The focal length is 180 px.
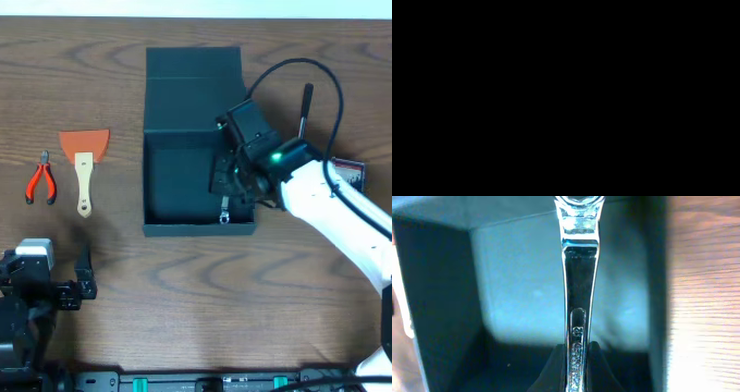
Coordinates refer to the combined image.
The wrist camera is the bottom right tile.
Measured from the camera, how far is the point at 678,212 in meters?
0.147

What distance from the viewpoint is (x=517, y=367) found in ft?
0.713

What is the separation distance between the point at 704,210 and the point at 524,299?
0.184 metres

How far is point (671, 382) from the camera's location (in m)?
0.171

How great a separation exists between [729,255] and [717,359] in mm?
91

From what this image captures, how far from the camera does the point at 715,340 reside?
6.06 inches

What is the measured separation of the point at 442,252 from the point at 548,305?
11.9 centimetres

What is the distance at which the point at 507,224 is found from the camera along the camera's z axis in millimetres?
191

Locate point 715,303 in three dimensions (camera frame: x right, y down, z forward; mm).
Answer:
(129, 9, 149)

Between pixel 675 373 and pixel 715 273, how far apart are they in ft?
0.322

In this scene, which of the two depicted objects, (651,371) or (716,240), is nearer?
(716,240)

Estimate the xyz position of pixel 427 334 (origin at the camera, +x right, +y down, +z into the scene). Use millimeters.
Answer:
(-124, 37, 159)

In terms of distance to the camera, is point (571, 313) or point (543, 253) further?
point (543, 253)

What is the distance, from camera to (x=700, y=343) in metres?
0.158

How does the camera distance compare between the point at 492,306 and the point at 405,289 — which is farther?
the point at 492,306

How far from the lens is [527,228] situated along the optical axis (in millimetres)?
184

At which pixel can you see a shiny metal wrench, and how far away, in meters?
[577,277], 0.067 meters

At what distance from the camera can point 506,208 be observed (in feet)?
0.534
